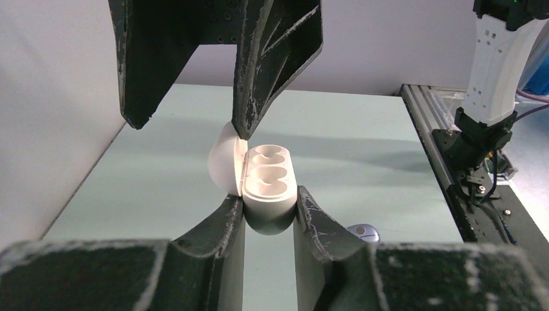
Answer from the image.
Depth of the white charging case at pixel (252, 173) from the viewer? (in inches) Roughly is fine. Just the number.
5
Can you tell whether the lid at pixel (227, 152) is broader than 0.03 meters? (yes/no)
No
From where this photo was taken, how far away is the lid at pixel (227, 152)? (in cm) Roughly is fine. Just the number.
12
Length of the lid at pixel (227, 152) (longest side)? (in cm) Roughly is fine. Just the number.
3
